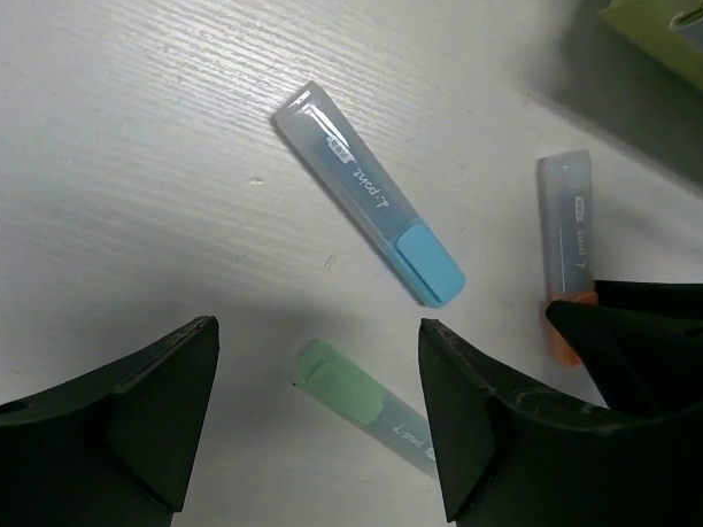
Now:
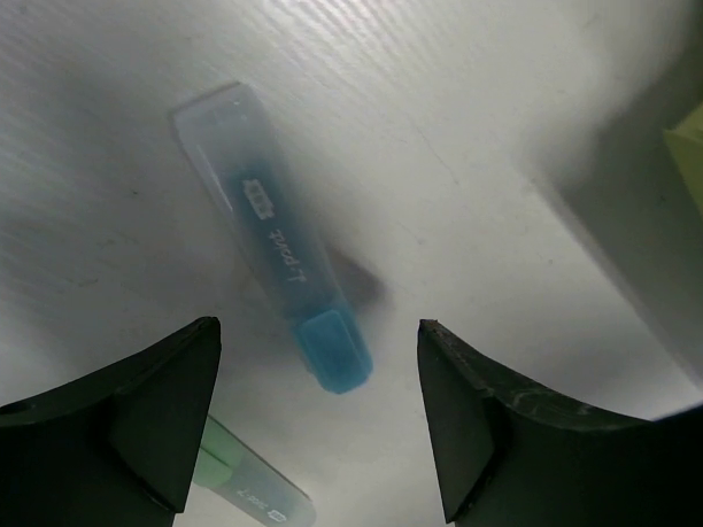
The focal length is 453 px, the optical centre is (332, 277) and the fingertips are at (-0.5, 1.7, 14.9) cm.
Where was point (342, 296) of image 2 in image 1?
[419, 216]
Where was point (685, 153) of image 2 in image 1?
[623, 17]
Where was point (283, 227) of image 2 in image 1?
[361, 168]
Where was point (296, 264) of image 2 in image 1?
[379, 193]
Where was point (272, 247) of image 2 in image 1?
[357, 183]
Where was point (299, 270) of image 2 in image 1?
[382, 197]
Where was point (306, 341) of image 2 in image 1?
[403, 257]
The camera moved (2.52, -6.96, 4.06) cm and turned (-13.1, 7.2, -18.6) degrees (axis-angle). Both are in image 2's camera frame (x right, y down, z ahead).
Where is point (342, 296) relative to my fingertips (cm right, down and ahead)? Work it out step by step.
Same point in image 1: (419, 216)
Lens distortion: small
With the camera's turn undone = (419, 216) rotated by (13.1, -7.2, 18.6) degrees = (397, 133)
Parallax in y = 133 - 296 = -163 px
Pixels from centre = 133 - 277 = -144 px
Depth = (focal length * move down - pixels from centre * move ahead) / parallax = (453 * (-6.96) - (-144) * 4.06) / (-163) = (-3152.88 - (-584.64)) / (-163) = -2568.24 / (-163) = 15.8 cm
Right of the camera = (x - centre x) * depth / focal length = (342 - 332) * 15.8 / 453 = 0.3 cm
Down from the camera = (y - centre y) * depth / focal length = (296 - 277) * 15.8 / 453 = 0.7 cm
From the fingertips = (right, down, depth) - fingertips = (0.3, 0.7, 15.8) - (-0.5, 1.7, 14.9) = (0.8, -1.0, 0.9) cm
Between the fingers? maybe
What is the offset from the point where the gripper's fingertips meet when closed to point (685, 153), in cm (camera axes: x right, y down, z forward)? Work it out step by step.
Same point in image 1: (623, 17)
Lens distortion: small
With the camera's turn undone = (623, 17) rotated by (13.1, -7.2, 18.6) degrees = (669, 2)
Parallax in y = 2 - 153 = -151 px
Pixels from centre = 2 - 277 = -275 px
Depth = (focal length * move down - pixels from centre * move ahead) / parallax = (453 * (-6.96) - (-275) * 4.06) / (-151) = (-3152.88 - (-1116.5)) / (-151) = -2036.38 / (-151) = 13.5 cm
Right of the camera: about 10.7 cm
Down from the camera: about -3.7 cm
From the fingertips = (right, down, depth) - fingertips = (10.7, -3.7, 13.5) - (-0.5, 1.7, 14.9) = (11.2, -5.4, -1.4) cm
Between the fingers? no
